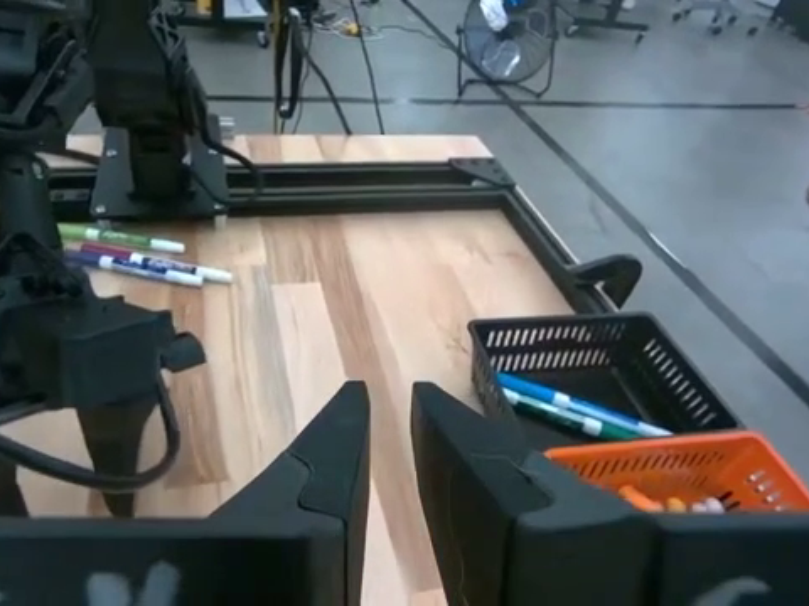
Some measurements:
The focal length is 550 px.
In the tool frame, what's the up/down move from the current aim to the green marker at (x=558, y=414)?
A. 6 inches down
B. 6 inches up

A.

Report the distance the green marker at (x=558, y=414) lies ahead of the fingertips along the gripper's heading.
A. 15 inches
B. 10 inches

B.

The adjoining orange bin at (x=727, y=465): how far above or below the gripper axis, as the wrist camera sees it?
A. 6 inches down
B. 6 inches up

A.

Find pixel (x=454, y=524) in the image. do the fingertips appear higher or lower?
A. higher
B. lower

A.

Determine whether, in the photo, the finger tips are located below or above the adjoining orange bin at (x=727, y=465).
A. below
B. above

B.

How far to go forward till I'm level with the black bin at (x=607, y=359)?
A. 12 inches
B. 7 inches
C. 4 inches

A.

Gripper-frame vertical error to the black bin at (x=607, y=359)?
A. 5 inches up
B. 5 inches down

B.

